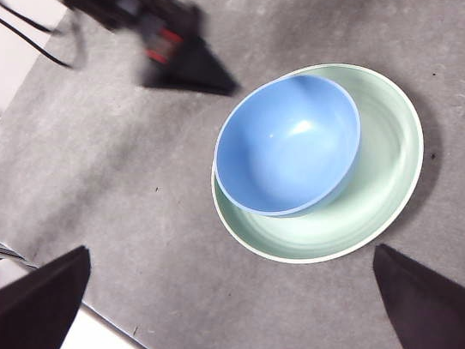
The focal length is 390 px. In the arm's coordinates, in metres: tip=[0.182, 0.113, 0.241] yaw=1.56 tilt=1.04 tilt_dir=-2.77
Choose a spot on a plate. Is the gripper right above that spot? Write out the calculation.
Plate: at (324, 234)
Where the gripper would land: (393, 344)
Error right in the picture ≈ -0.036 m
Error up in the picture ≈ 0.088 m
Picture right, in the arm's axes = (cos(yaw), sin(yaw)) = (cos(1.56), sin(1.56)) = (0.011, 1.000)
Picture up, in the arm's axes = (-sin(yaw), cos(yaw)) = (-1.000, 0.011)
Move = error right * picture right + error up * picture up = -0.036 * (0.011, 1.000) + 0.088 * (-1.000, 0.011) = (-0.088, -0.035) m
New position = tip + move = (0.182, 0.113) + (-0.088, -0.035) = (0.094, 0.078) m
Distance to move = sqrt((-0.088)^2 + (-0.035)^2) = 0.095 m
Lined up (within 0.02 m)? 0.095 >= 0.02, so no
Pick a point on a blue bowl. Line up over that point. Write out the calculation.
Blue bowl: at (286, 148)
Where the gripper would land: (393, 344)
Error right in the picture ≈ -0.061 m
Error up in the picture ≈ 0.182 m
Picture right, in the arm's axes = (cos(yaw), sin(yaw)) = (cos(1.56), sin(1.56)) = (0.011, 1.000)
Picture up, in the arm's axes = (-sin(yaw), cos(yaw)) = (-1.000, 0.011)
Move = error right * picture right + error up * picture up = -0.061 * (0.011, 1.000) + 0.182 * (-1.000, 0.011) = (-0.183, -0.059) m
New position = tip + move = (0.182, 0.113) + (-0.183, -0.059) = (-0.001, 0.054) m
Distance to move = sqrt((-0.183)^2 + (-0.059)^2) = 0.192 m
Lined up before the move (within 0.02 m)? 0.192 >= 0.02, so no
